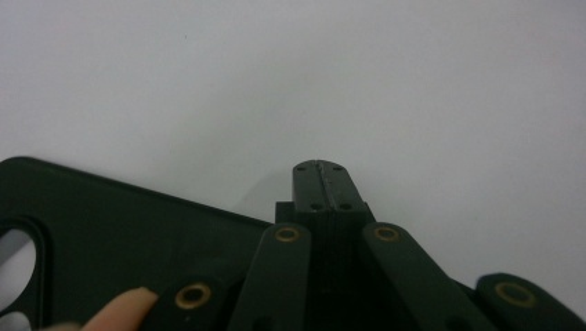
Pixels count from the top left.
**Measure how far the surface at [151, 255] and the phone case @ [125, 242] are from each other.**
Approx. 0.4 inches

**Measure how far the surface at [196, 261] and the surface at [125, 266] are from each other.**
Approx. 0.9 inches

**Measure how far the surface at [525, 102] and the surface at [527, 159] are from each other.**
Approx. 1.1 inches

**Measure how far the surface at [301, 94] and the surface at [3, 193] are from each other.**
Approx. 4.9 inches

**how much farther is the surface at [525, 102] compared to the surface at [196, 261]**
Approx. 1.2 inches

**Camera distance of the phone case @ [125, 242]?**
Approx. 3.9 inches

